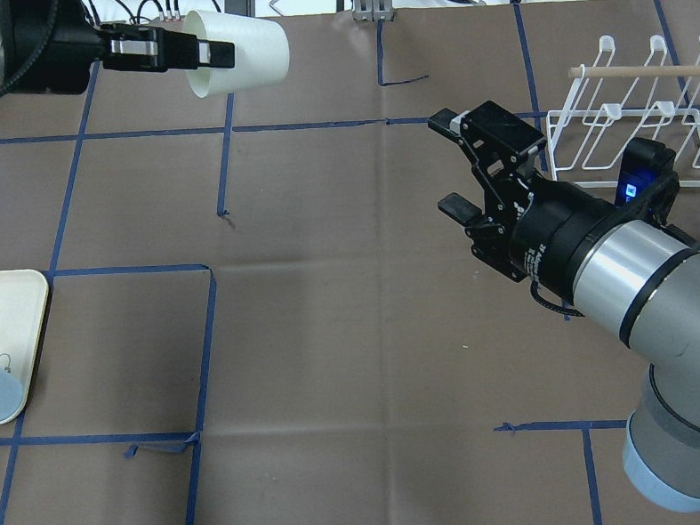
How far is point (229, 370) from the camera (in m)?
0.831
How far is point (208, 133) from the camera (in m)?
0.994
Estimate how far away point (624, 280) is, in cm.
39.0
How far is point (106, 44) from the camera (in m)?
0.456
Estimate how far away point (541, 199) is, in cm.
43.6
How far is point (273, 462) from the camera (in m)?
0.777
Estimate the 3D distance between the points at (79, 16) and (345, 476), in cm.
57.1
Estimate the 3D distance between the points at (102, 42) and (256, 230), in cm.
47.3
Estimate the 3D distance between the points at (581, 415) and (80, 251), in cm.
73.6
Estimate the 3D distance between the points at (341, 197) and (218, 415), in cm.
35.6
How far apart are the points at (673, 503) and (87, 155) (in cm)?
92.8
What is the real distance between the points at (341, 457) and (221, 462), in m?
0.151
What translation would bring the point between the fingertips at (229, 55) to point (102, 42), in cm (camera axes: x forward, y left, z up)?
-10.0, 7.0, -2.5
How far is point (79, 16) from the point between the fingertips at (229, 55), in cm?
13.7
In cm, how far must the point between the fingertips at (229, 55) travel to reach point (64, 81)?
14.9
